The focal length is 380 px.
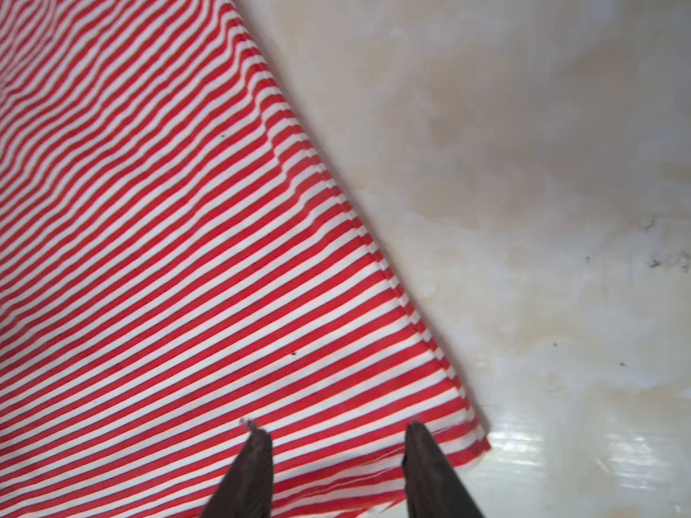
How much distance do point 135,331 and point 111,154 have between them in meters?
0.11

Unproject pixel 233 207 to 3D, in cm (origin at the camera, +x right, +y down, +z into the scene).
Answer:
(-6.5, -2.9, 21.8)

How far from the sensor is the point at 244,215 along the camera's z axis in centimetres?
21.6

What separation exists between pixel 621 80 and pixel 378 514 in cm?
22.1

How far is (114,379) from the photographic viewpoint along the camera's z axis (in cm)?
26.5

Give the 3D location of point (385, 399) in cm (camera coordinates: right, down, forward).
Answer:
(2.0, 6.6, 19.6)

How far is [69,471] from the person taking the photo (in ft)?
0.96

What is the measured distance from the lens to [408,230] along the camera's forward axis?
0.18 metres

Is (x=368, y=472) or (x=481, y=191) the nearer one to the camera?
(x=481, y=191)

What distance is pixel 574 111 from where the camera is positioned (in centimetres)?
15.6

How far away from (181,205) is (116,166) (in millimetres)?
59

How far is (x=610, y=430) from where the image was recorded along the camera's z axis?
0.17m

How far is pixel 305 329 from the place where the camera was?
0.687ft

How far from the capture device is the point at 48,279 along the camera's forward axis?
281 mm

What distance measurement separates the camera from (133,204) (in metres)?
0.24

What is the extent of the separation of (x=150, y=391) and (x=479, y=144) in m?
0.25

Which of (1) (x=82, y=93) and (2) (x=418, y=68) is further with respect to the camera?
(1) (x=82, y=93)

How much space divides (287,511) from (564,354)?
162 mm

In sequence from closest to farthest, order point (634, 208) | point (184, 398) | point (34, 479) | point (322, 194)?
point (634, 208), point (322, 194), point (184, 398), point (34, 479)

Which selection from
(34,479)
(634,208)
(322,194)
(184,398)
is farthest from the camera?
(34,479)

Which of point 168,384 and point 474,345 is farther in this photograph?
point 168,384

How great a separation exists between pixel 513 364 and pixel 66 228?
301mm

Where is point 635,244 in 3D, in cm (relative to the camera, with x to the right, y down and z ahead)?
(11.7, -0.6, 15.4)
